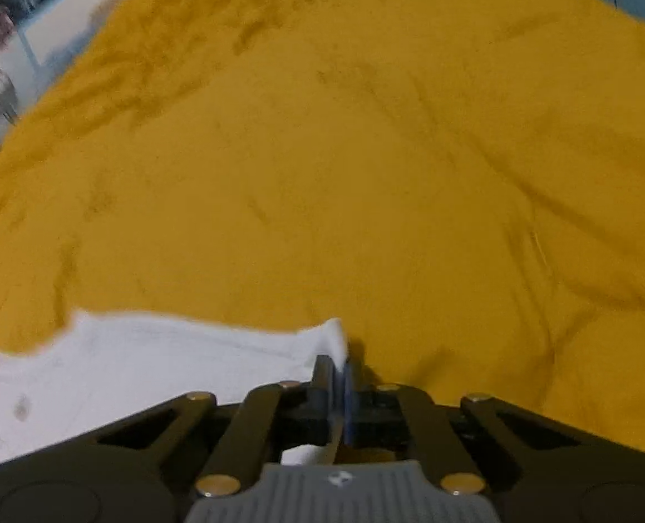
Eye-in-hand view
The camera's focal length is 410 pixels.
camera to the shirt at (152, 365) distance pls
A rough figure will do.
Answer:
0.23 meters
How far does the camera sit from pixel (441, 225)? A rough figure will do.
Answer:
0.21 meters
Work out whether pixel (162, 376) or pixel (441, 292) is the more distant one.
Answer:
Pixel (162, 376)
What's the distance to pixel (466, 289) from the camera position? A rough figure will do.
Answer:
0.18 meters
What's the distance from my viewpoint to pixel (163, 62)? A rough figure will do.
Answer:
0.96 meters
